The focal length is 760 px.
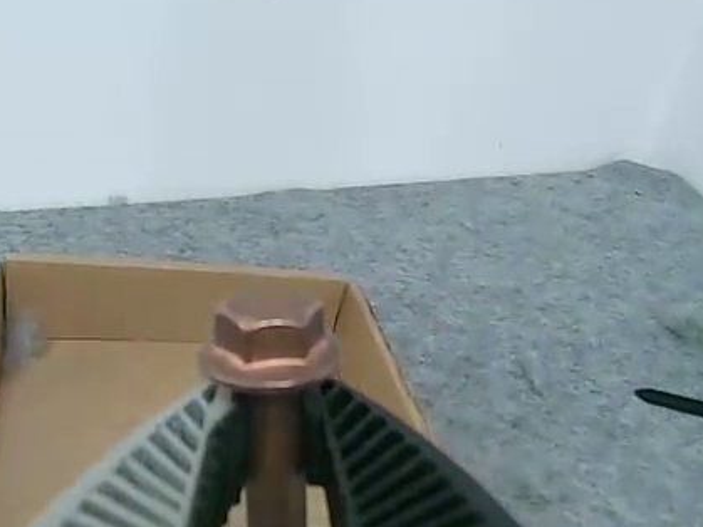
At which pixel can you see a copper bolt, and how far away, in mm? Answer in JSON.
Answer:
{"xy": [262, 346], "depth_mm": 111}

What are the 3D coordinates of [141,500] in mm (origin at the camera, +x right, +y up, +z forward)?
(-26, -30, 94)

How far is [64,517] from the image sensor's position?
0.303 ft

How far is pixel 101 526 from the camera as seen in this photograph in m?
0.090

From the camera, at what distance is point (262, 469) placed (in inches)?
4.67

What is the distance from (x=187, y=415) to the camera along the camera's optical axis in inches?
4.41

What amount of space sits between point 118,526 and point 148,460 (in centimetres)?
1.4

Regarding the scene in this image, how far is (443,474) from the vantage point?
0.328ft

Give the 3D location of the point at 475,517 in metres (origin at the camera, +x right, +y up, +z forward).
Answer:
(0.015, -0.031, 0.093)

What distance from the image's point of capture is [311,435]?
11.8 centimetres

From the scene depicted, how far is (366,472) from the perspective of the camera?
0.330ft

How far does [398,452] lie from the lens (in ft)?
0.343
